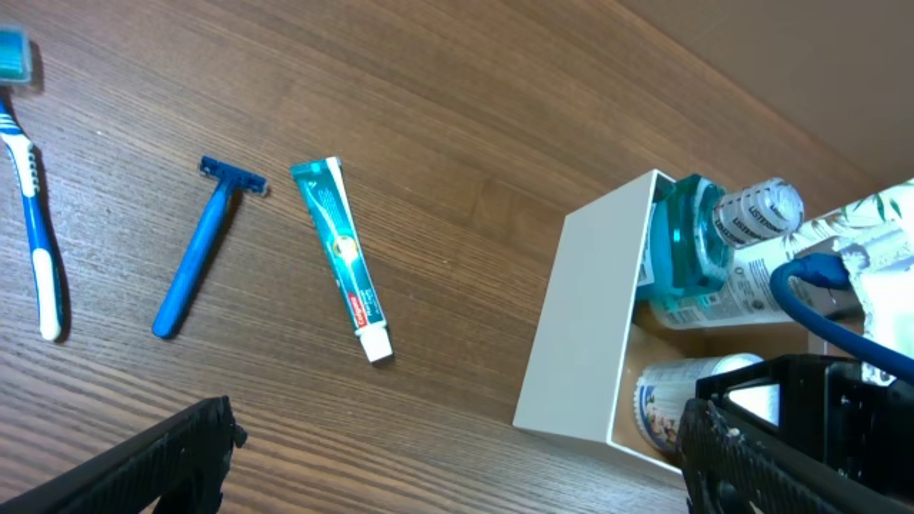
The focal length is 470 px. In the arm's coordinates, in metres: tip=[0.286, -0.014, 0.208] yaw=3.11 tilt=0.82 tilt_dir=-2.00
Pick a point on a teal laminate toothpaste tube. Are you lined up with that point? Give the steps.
Teal laminate toothpaste tube: at (316, 176)
Spot straight below the gripper: (319, 399)
Gap right in the image: about -0.017 m
Gap up in the image: about 0.146 m
Image right, in the arm's axes = (cos(yaw), sin(yaw)) = (cos(3.11), sin(3.11)) = (-1.000, 0.032)
Image up, in the arm's axes = (-sin(yaw), cos(yaw)) = (-0.032, -1.000)
Move = gap right * image right + gap up * image up = -0.017 * (-1.000, 0.032) + 0.146 * (-0.032, -1.000) = (0.012, -0.147) m
Goal = tip + move = (0.286, -0.014) + (0.012, -0.147) = (0.298, -0.161) m
Distance to move = sqrt(0.012^2 + (-0.147)^2) = 0.147 m
Lined up (within 0.02 m)? 0.147 >= 0.02, so no
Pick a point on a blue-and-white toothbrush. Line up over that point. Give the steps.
Blue-and-white toothbrush: at (20, 149)
Spot straight below the gripper: (319, 399)
Gap right in the image: about -0.173 m
Gap up in the image: about 0.131 m
Image right, in the arm's axes = (cos(yaw), sin(yaw)) = (cos(3.11), sin(3.11)) = (-1.000, 0.032)
Image up, in the arm's axes = (-sin(yaw), cos(yaw)) = (-0.032, -1.000)
Move = gap right * image right + gap up * image up = -0.173 * (-1.000, 0.032) + 0.131 * (-0.032, -1.000) = (0.169, -0.137) m
Goal = tip + move = (0.286, -0.014) + (0.169, -0.137) = (0.455, -0.151) m
Distance to move = sqrt(0.169^2 + (-0.137)^2) = 0.218 m
Lined up before the move (within 0.02 m)? 0.218 >= 0.02, so no
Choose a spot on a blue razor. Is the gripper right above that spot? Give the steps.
Blue razor: at (236, 179)
Spot straight below the gripper: (319, 399)
Gap right in the image: about -0.064 m
Gap up in the image: about 0.133 m
Image right, in the arm's axes = (cos(yaw), sin(yaw)) = (cos(3.11), sin(3.11)) = (-1.000, 0.032)
Image up, in the arm's axes = (-sin(yaw), cos(yaw)) = (-0.032, -1.000)
Move = gap right * image right + gap up * image up = -0.064 * (-1.000, 0.032) + 0.133 * (-0.032, -1.000) = (0.060, -0.135) m
Goal = tip + move = (0.286, -0.014) + (0.060, -0.135) = (0.346, -0.149) m
Distance to move = sqrt(0.060^2 + (-0.135)^2) = 0.148 m
Lined up (within 0.02 m)? 0.148 >= 0.02, so no
